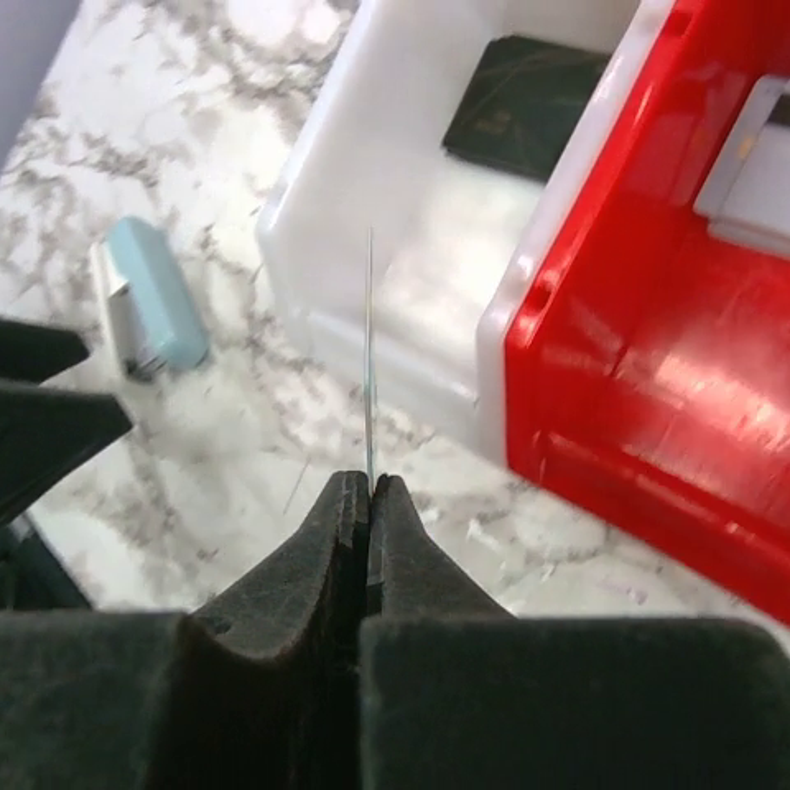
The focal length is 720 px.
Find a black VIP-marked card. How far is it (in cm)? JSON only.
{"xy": [532, 83], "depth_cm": 30.5}
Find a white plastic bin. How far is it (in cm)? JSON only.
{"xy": [464, 221], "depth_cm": 32.2}
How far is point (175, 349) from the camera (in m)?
0.379
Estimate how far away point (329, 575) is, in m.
0.091
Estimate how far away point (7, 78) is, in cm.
56.1
